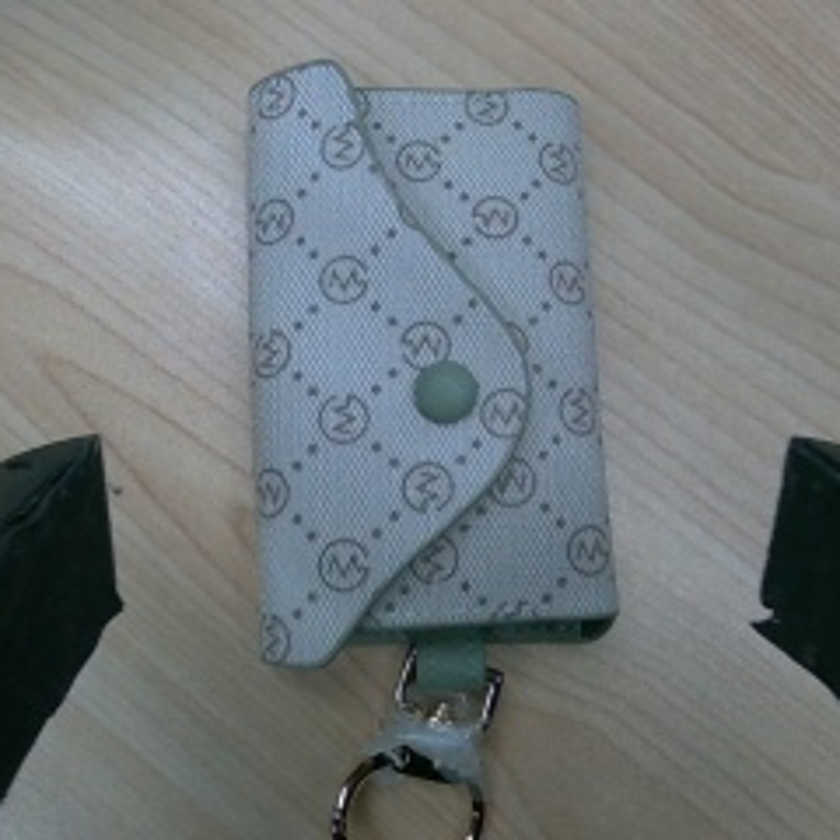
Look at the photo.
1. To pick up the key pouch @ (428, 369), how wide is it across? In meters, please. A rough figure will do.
It's about 0.06 meters across.
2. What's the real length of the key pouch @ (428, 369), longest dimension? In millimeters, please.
around 100 millimeters
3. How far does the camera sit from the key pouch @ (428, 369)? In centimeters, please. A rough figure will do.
It's about 13 centimeters away.
